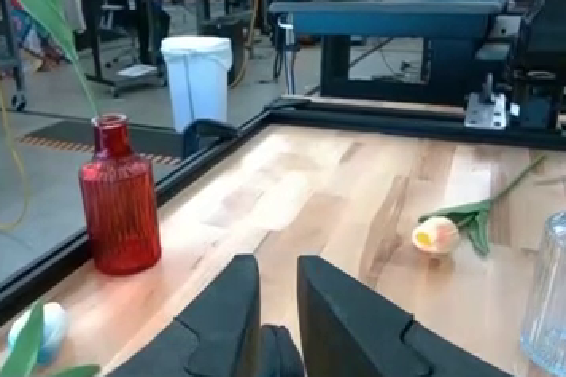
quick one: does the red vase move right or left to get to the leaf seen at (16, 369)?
left

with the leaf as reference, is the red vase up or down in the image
up

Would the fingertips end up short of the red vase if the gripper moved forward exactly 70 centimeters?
no

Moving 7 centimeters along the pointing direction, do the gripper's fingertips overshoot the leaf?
no

